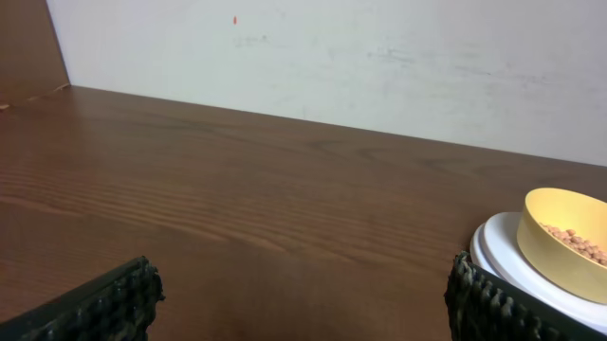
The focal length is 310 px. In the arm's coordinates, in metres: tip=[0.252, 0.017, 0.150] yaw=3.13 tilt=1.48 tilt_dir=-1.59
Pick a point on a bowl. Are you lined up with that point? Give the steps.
Bowl: pixel (563, 208)
Going straight down, the gripper lands: below the picture
Error right in the picture ≈ 0.285 m
Error up in the picture ≈ 0.192 m
Picture right, in the arm's axes = (cos(yaw), sin(yaw)) = (cos(3.13), sin(3.13)) = (-1.000, 0.012)
Picture up, in the arm's axes = (-sin(yaw), cos(yaw)) = (-0.012, -1.000)
Move = error right × picture right + error up × picture up = 0.285 × (-1.000, 0.012) + 0.192 × (-0.012, -1.000) = (-0.287, -0.189) m
Target = tip + move = (0.252, 0.017) + (-0.287, -0.189) = (-0.035, -0.172) m
Length of the move = √((-0.287)² + (-0.189)²) = 0.344 m
Lined up (within 0.02 m)? 0.344 ≥ 0.02, so no
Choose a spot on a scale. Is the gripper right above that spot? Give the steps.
Scale: pixel (496, 254)
Going straight down, the gripper lands: below the picture
Error right in the picture ≈ 0.200 m
Error up in the picture ≈ 0.149 m
Picture right, in the arm's axes = (cos(yaw), sin(yaw)) = (cos(3.13), sin(3.13)) = (-1.000, 0.012)
Picture up, in the arm's axes = (-sin(yaw), cos(yaw)) = (-0.012, -1.000)
Move = error right × picture right + error up × picture up = 0.200 × (-1.000, 0.012) + 0.149 × (-0.012, -1.000) = (-0.202, -0.147) m
Target = tip + move = (0.252, 0.017) + (-0.202, -0.147) = (0.050, -0.130) m
Length of the move = √((-0.202)² + (-0.147)²) = 0.250 m
Lined up (within 0.02 m)? 0.250 ≥ 0.02, so no
